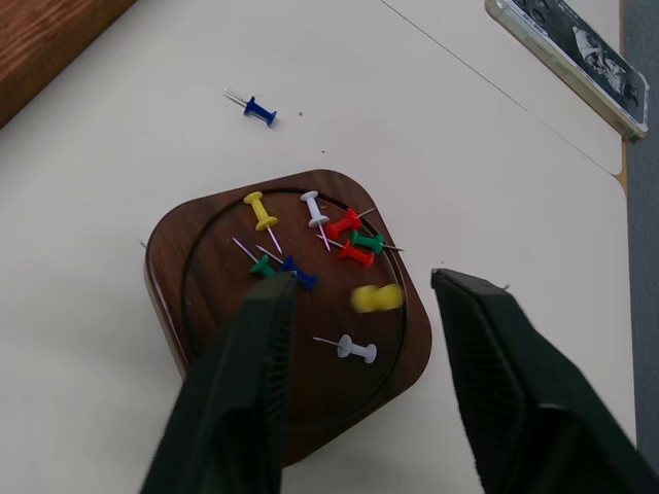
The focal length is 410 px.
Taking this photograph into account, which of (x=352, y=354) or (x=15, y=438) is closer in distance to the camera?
(x=15, y=438)

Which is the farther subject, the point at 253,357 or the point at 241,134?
the point at 241,134

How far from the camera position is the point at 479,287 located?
0.272 ft

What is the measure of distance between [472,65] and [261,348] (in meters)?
0.254

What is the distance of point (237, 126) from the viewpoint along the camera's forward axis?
164 millimetres

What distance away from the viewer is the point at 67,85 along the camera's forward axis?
134mm

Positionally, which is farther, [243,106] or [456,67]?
[456,67]

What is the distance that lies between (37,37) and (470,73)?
226mm

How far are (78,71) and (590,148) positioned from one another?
0.318m

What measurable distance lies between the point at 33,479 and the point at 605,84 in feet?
1.324

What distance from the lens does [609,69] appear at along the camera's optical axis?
1.045 feet

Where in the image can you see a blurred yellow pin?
(375, 298)

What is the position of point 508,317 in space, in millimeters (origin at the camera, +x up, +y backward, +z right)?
(-13, -72, 33)

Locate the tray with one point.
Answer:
(299, 310)

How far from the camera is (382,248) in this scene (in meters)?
0.156

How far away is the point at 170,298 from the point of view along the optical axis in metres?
0.118

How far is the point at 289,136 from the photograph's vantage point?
174mm

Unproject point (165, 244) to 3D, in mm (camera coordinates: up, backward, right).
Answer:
(1, -122, -48)

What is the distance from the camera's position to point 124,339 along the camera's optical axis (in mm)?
123
